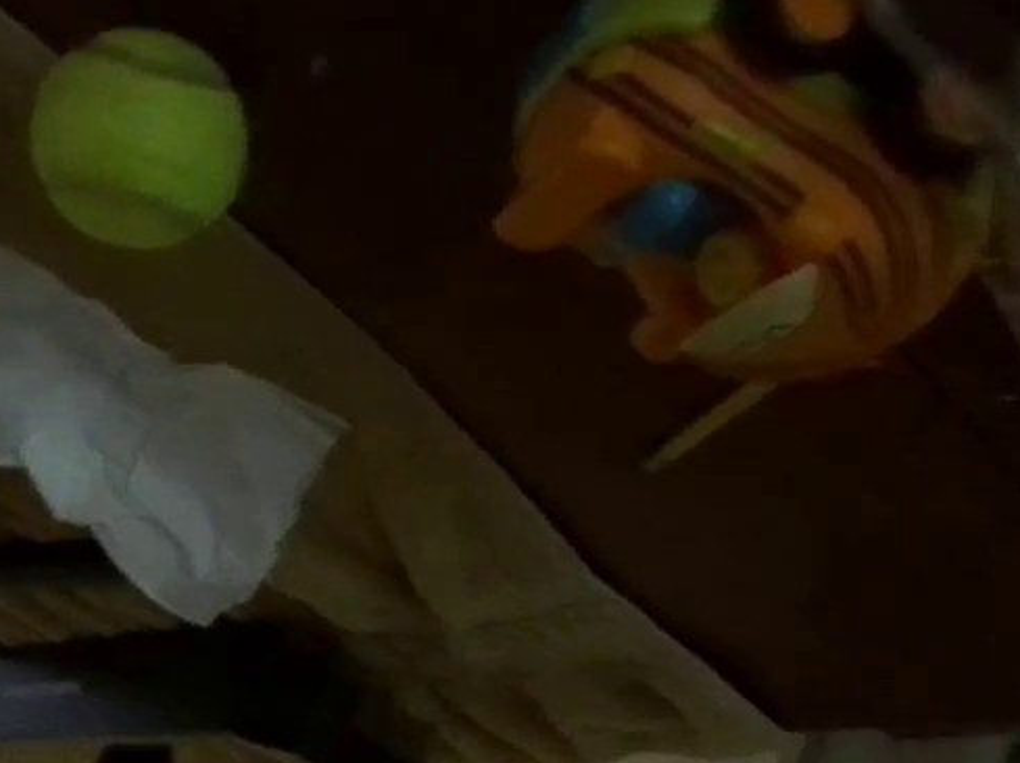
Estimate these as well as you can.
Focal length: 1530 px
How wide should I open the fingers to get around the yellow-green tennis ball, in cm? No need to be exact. 6 cm
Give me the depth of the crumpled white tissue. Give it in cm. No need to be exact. 59 cm
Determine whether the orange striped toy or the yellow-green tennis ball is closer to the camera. the orange striped toy
